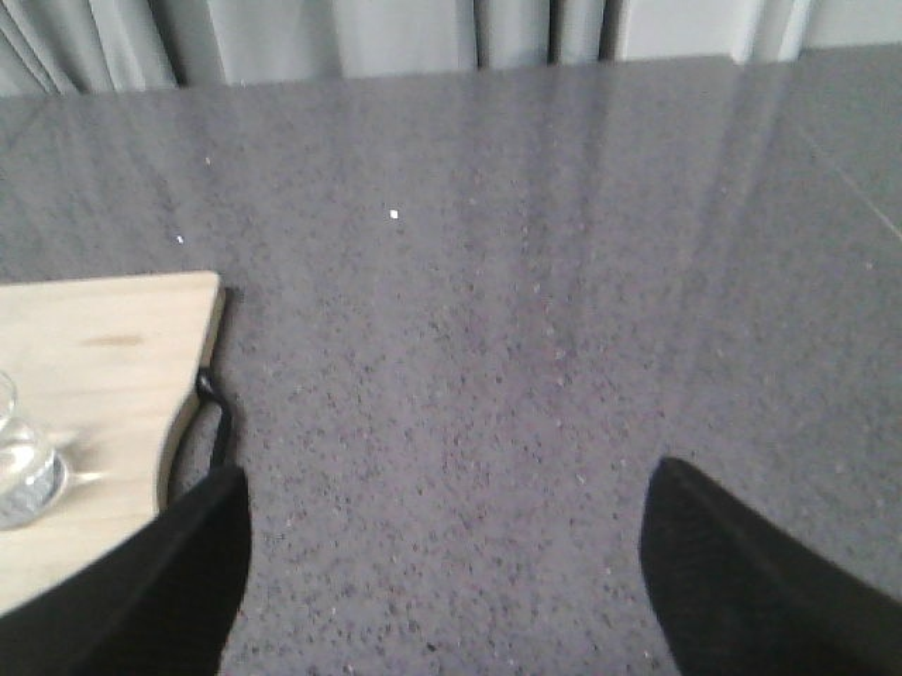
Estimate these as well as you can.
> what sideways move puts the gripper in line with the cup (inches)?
Approximately 7.3 in left.
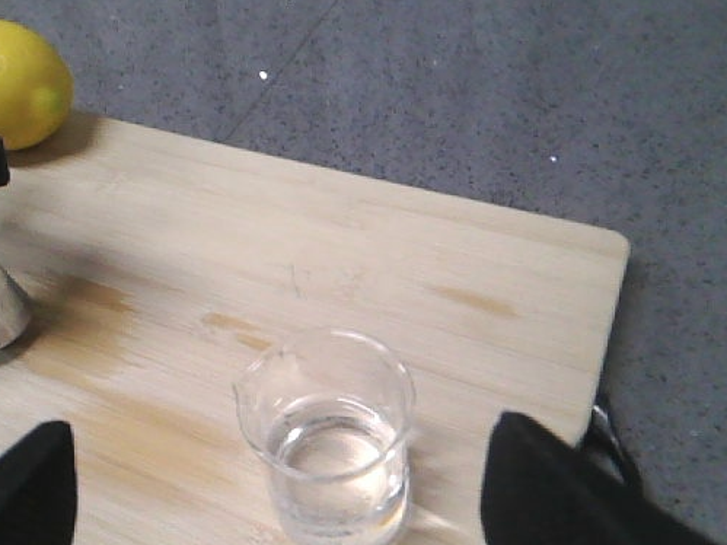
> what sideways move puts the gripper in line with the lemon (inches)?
Approximately 5.3 in left.
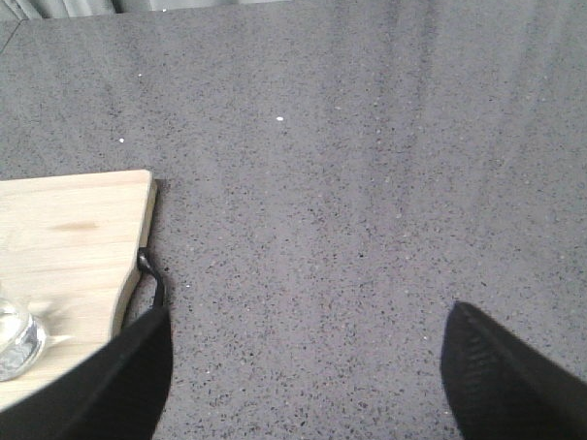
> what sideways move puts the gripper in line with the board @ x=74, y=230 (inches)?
Approximately 7.1 in left.
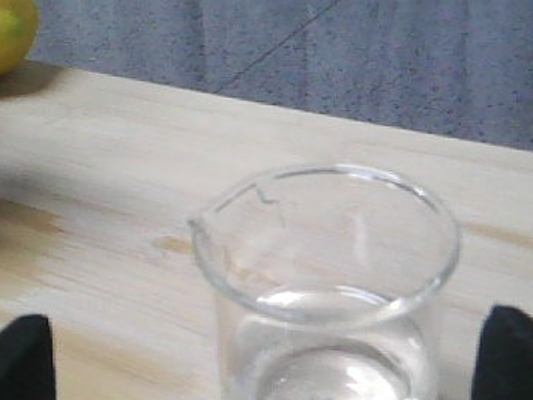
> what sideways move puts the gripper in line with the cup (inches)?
Approximately 0.4 in right.
